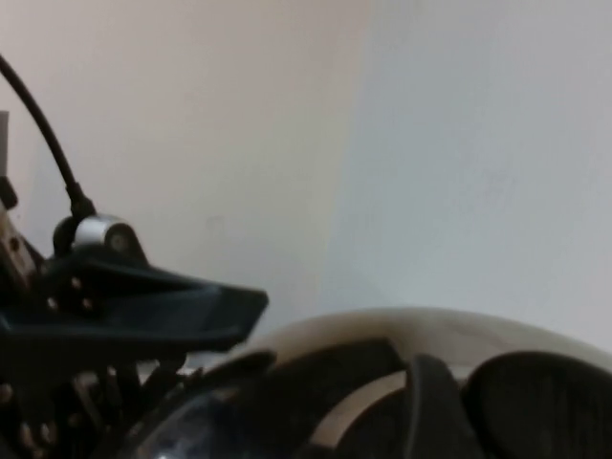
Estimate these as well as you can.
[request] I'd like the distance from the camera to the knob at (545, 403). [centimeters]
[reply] Somewhere near 11.1 cm.
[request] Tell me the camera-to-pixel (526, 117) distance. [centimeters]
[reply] 67.6 cm, roughly.
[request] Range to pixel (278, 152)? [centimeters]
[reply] It's about 94.0 cm away.
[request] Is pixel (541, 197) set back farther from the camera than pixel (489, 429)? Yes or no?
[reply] Yes
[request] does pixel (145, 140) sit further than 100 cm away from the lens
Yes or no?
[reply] No
